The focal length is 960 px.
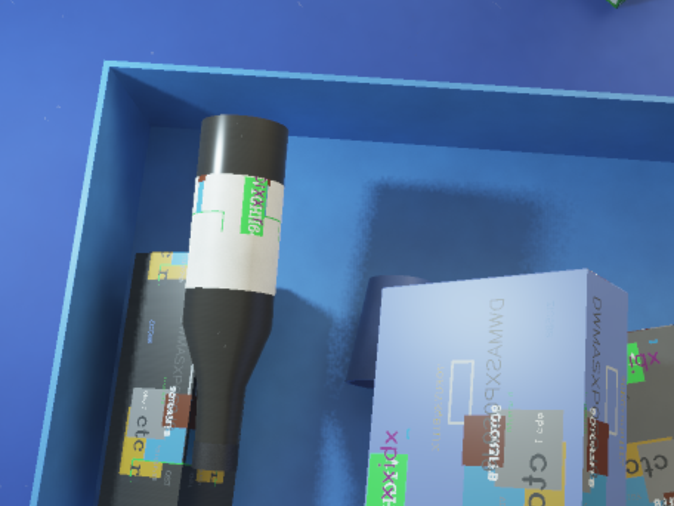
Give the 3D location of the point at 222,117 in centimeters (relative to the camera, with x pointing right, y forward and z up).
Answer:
(-7.6, 63.8, 9.0)

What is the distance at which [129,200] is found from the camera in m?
0.760

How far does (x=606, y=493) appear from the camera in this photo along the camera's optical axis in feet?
1.792

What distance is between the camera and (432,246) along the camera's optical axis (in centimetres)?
76.1

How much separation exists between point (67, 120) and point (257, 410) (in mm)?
294

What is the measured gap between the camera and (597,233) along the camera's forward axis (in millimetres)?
755

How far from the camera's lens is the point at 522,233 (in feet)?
2.490

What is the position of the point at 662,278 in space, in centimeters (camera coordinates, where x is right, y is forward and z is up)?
(25.3, 74.3, -2.0)

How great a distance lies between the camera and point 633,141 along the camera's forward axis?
2.391 ft

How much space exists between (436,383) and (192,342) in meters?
0.160

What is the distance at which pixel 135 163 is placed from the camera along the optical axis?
0.767 metres

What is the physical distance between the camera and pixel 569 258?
2.466 feet
